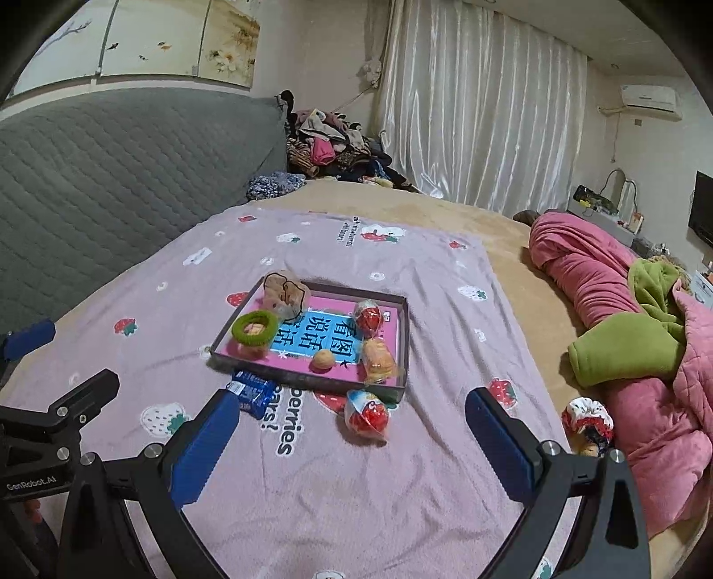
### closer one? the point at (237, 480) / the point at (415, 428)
the point at (237, 480)

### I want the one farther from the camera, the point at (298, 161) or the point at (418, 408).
the point at (298, 161)

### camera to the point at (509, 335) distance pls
50.0 cm

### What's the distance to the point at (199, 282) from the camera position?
55.5 cm

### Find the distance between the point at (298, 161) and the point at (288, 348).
157.4 cm

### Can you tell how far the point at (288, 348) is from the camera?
43.3 cm

